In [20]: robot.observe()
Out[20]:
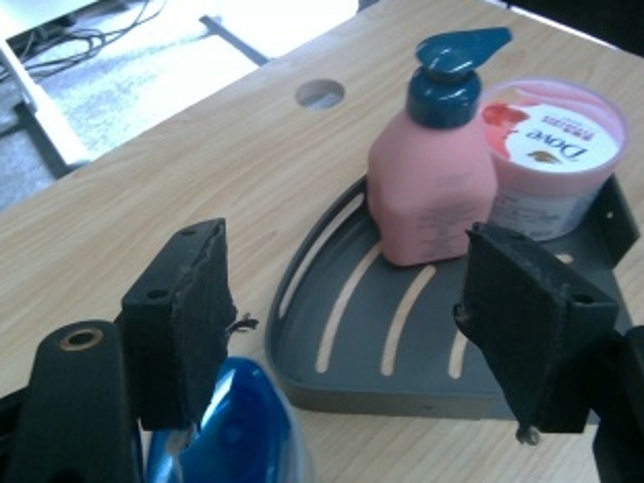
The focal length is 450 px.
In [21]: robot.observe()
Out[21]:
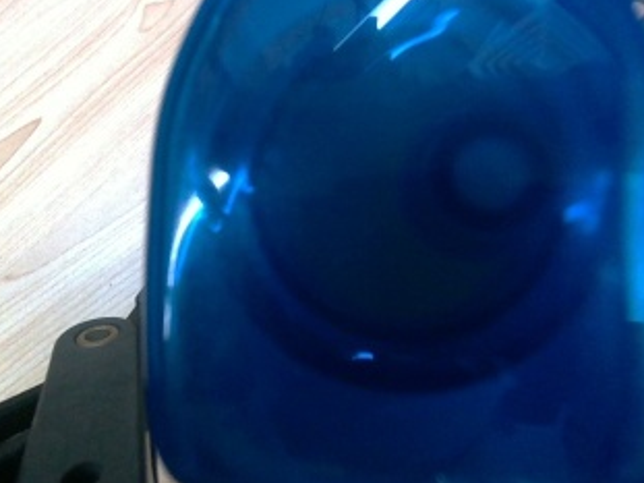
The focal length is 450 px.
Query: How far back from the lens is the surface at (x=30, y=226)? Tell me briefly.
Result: It's roughly 19.9 centimeters from the lens.
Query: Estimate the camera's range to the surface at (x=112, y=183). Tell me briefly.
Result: 19.9 centimeters or so.
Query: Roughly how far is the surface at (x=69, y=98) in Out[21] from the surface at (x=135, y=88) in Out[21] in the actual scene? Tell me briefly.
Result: roughly 3.3 centimeters
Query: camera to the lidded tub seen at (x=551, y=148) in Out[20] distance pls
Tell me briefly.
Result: 28.2 centimeters.
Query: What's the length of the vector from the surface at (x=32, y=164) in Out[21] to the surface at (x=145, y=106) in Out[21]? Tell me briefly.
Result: It comes to 6.0 centimeters.
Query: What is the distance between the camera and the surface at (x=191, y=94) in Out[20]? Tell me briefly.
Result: Approximately 148.9 centimeters.
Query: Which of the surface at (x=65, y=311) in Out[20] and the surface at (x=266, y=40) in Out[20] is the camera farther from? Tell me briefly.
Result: I'd go with the surface at (x=266, y=40) in Out[20].
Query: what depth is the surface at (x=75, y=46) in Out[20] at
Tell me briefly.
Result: The depth is 173.4 centimeters.
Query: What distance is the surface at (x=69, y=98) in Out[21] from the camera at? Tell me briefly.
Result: 20.5 centimeters from the camera.
